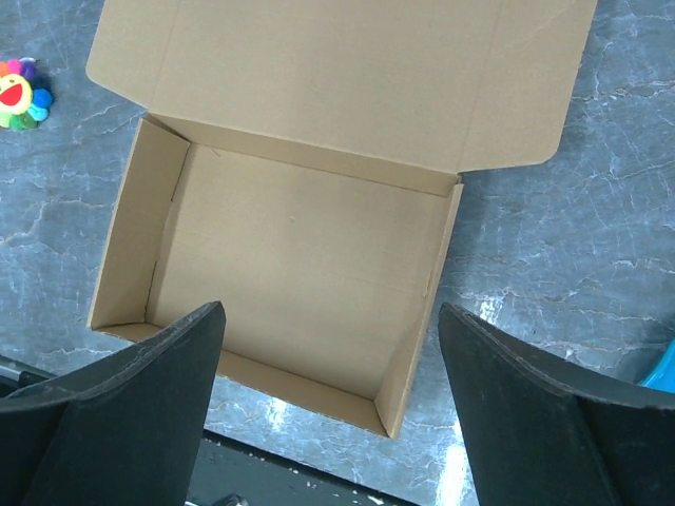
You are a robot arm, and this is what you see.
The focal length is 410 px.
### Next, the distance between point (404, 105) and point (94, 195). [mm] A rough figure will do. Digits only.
326

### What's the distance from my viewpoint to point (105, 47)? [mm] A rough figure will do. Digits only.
330

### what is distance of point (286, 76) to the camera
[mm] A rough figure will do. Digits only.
308

